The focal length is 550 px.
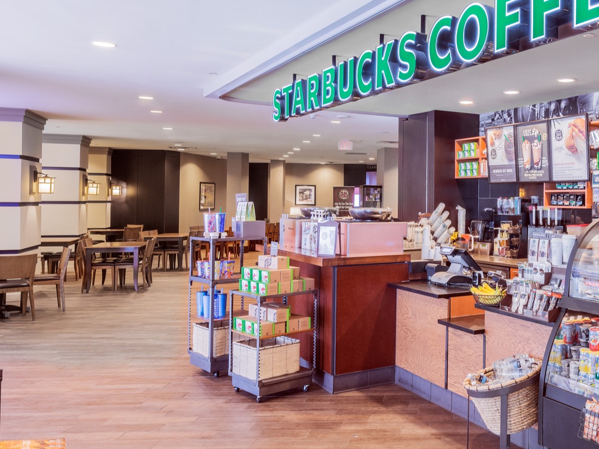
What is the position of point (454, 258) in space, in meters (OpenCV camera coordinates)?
(1.37, 0.30, 4.82)

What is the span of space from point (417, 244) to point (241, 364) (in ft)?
6.73

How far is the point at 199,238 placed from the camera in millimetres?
5424

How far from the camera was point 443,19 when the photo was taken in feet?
11.4

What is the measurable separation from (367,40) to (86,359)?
4.41m

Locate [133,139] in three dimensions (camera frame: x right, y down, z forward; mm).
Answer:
(-4064, -2114, 13872)

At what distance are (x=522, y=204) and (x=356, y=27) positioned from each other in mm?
4790

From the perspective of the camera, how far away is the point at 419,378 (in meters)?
4.74

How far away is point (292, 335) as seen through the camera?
5.16 meters

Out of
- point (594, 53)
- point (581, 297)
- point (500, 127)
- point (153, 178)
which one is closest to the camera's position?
point (581, 297)

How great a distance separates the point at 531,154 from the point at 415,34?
415 cm

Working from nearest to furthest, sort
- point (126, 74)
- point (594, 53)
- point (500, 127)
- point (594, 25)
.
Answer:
point (594, 25) < point (594, 53) < point (126, 74) < point (500, 127)

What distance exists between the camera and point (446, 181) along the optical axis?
28.2 ft

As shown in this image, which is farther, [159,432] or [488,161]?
[488,161]

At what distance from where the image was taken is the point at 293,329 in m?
4.88

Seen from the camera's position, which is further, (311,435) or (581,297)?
(311,435)

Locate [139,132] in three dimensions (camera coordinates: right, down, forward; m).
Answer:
(-3.50, -2.05, 12.44)

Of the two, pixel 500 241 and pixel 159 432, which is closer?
pixel 159 432

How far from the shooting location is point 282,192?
21882 millimetres

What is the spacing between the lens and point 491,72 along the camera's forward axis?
231 inches

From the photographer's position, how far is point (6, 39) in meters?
5.16

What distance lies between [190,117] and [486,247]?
17.9ft

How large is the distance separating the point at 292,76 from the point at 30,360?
4305 mm
